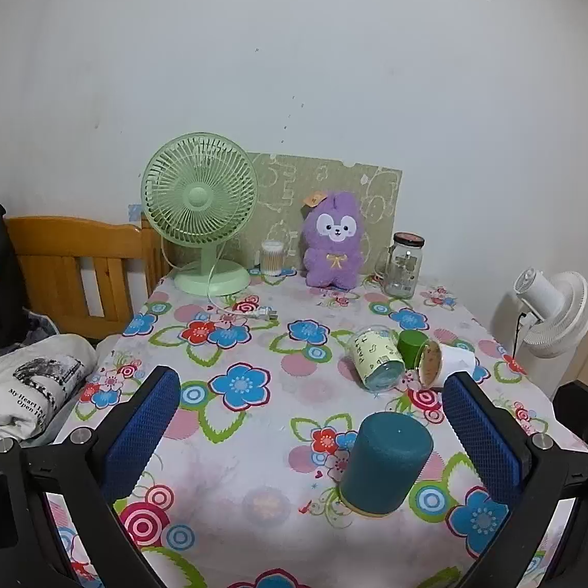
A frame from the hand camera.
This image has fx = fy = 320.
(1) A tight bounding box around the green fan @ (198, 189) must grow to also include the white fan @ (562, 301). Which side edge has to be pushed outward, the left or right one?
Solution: Right.
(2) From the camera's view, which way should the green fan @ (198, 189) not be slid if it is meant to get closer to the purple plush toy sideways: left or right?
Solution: Left.
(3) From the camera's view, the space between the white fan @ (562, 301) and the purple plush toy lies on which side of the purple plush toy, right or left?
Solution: Right.
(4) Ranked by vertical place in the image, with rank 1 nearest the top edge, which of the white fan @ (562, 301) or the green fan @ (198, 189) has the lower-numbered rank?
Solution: The green fan.
